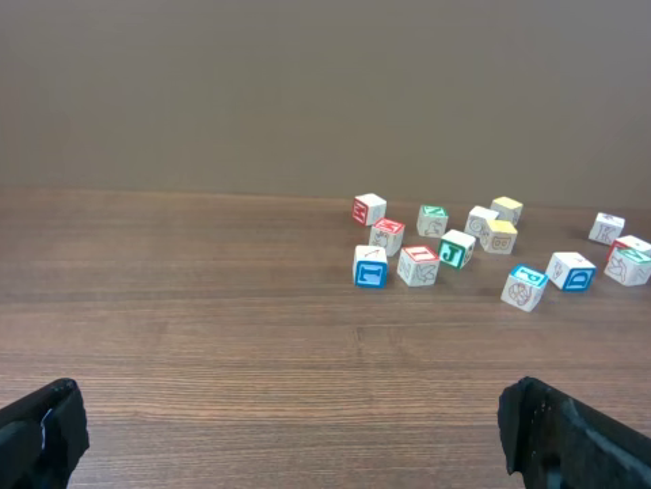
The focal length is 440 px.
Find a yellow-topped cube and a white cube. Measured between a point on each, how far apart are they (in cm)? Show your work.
Yellow-topped cube: at (509, 208), depth ≈ 57.3 cm
White cube: at (418, 258), depth ≈ 44.0 cm
Gap across the image ≈ 16.7 cm
Depth gap = 57.3 − 44.0 = 13.3 cm
Distance = √(gap across the image² + depth gap²) = √(16.7² + 13.3²) = 21.3 cm
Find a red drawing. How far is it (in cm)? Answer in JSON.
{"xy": [518, 291], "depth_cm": 42.4}
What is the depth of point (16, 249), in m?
0.465
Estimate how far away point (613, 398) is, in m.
0.332
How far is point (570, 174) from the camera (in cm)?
63.7
